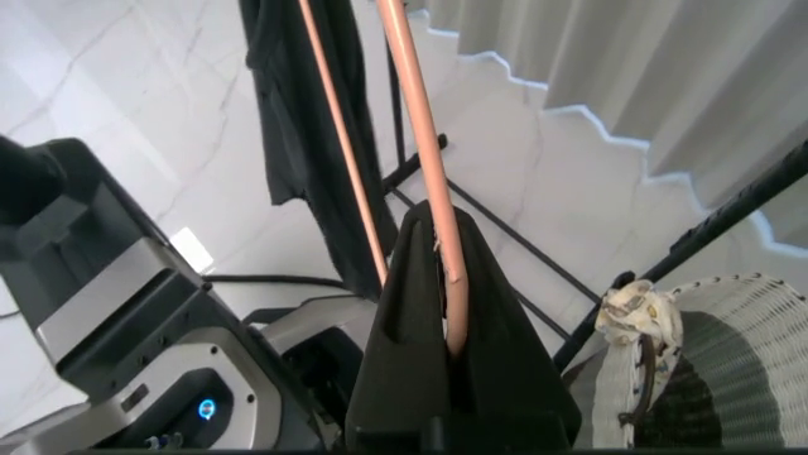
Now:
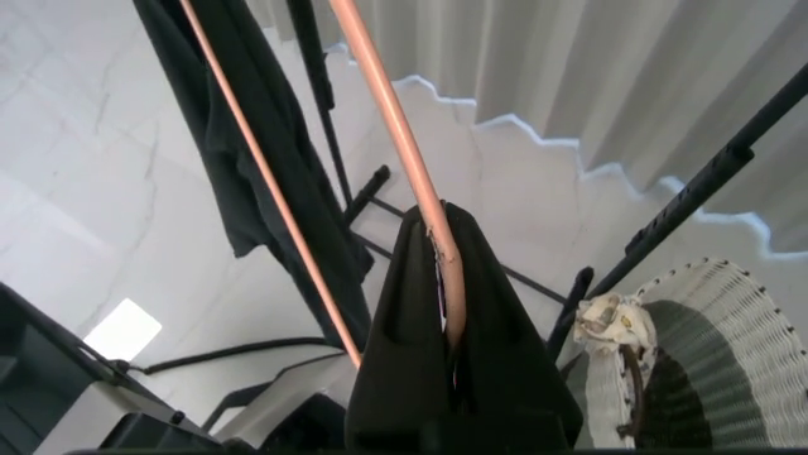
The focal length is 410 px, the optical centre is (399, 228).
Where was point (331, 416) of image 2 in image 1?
[343, 351]
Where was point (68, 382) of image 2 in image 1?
[124, 234]
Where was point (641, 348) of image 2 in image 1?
[664, 343]
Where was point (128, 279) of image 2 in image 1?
[188, 197]
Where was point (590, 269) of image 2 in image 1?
[631, 274]
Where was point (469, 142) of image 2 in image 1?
[532, 126]
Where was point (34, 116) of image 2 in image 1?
[135, 40]
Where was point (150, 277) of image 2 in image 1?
[207, 199]
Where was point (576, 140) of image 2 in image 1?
[646, 143]
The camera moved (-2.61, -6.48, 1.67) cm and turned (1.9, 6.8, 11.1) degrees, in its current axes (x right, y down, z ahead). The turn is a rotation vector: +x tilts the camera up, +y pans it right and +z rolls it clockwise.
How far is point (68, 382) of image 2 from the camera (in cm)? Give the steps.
In image 1: (124, 234)
Lens distortion: small
Without the rotation = (124, 234) rotated by (-1.9, -6.8, -11.1) degrees = (55, 312)
Shift in y = 312 − 382 = -70 px
Pixels from centre = 312 − 228 = 84 px
Depth = (focal length × move down − pixels from centre × move ahead) / shift = (410 × (-6.48) − 84 × 1.67) / (-70) = (-2656.8 − 140.28) / (-70) = -2797.08 / (-70) = 40.0 cm
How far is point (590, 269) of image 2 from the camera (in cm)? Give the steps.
In image 1: (631, 274)
Lens distortion: small
Without the rotation = (631, 274) rotated by (-1.9, -6.8, -11.1) degrees = (577, 246)
Shift in y = 246 − 269 = -23 px
Pixels from centre = 246 − 228 = 18 px
Depth = (focal length × move down − pixels from centre × move ahead) / shift = (410 × (-6.48) − 18 × 1.67) / (-23) = (-2656.8 − 30.06) / (-23) = -2686.86 / (-23) = 116.8 cm
